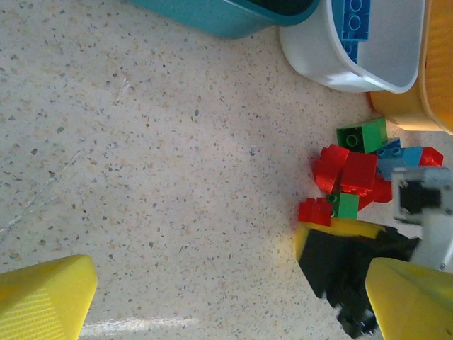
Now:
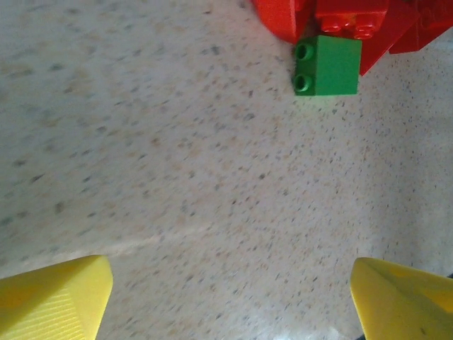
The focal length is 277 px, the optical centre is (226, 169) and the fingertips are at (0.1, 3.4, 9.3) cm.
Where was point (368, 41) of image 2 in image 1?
[362, 196]
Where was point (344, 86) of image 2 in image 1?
[351, 216]
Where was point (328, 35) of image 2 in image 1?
[345, 192]
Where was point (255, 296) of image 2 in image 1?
out of view
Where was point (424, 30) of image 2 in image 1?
[389, 193]
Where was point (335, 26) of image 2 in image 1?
[348, 190]
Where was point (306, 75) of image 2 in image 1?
[334, 209]
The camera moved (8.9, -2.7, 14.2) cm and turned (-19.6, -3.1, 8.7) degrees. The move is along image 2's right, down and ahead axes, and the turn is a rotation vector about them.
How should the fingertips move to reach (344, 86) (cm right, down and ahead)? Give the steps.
In image 1: (351, 216)
Lens distortion: small, but the point shifts too little to triangulate reliably
Estimated depth ≈ 16.1 cm
Right of the camera = (x - centre x) · depth / focal length = (344 - 226) · 16.1 / 277 = 6.9 cm
Down from the camera = (y - centre y) · depth / focal length = (86 - 169) · 16.1 / 277 = -4.8 cm
Offset = (right, down, depth) - fingertips = (6.9, -4.8, 16.1) - (0.1, 3.4, 9.3) = (6.8, -8.2, 6.8) cm
Between the fingers? no
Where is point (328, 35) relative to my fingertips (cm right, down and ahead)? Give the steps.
In image 1: (345, 192)
Lens distortion: small
Corrected for the turn = (345, 192) rotated by (19.6, 3.1, -8.7) degrees = (364, 74)
Shift in y = 74 - 35 = 39 px
Pixels from centre = 74 - 169 = -95 px
Depth = (focal length · move down - pixels from centre · move ahead) / shift = (277 · (-2.7) - (-95) · 14.2) / 39 = (-747.9 - (-1349)) / 39 = 601.1 / 39 = 15.4 cm
Right of the camera = (x - centre x) · depth / focal length = (328 - 226) · 15.4 / 277 = 5.7 cm
Down from the camera = (y - centre y) · depth / focal length = (35 - 169) · 15.4 / 277 = -7.4 cm
Offset = (right, down, depth) - fingertips = (5.7, -7.4, 15.4) - (0.1, 3.4, 9.3) = (5.6, -10.8, 6.1) cm
Between the fingers? no
